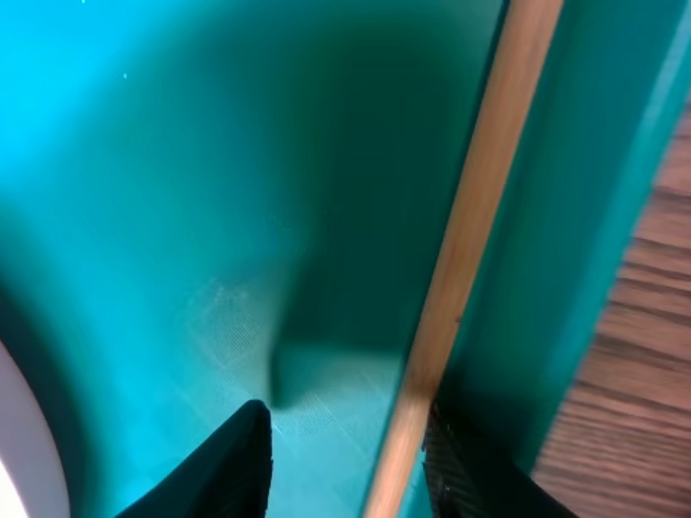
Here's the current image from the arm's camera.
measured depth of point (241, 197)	85 mm
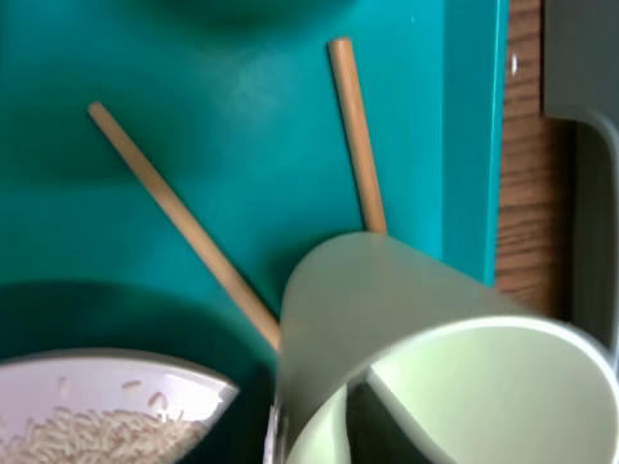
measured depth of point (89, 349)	143 mm
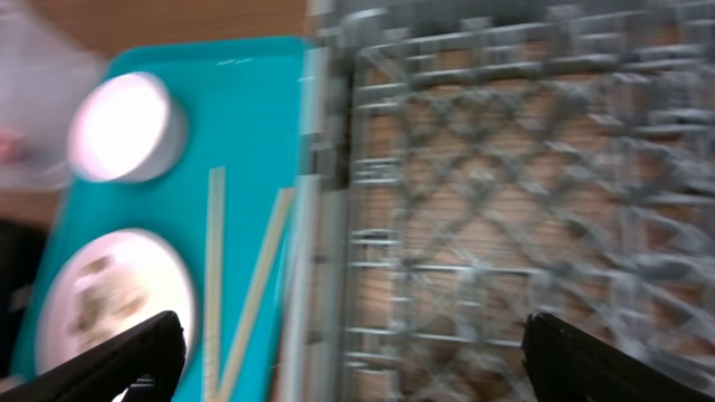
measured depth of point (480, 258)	286 mm
